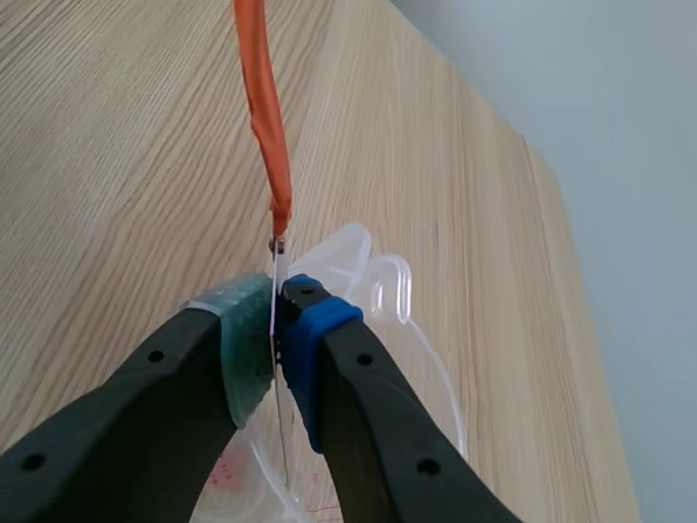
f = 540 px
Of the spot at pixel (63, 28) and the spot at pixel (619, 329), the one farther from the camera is the spot at pixel (619, 329).
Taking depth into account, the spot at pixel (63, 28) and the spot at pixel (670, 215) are 0.758 m apart.
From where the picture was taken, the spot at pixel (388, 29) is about 0.575 m away.
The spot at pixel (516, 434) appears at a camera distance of 0.384 m.
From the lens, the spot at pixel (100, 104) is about 0.266 m away.
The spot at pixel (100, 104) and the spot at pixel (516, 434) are 0.340 m apart.
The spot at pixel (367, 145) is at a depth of 0.430 m.
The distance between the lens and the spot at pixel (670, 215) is 0.748 m.
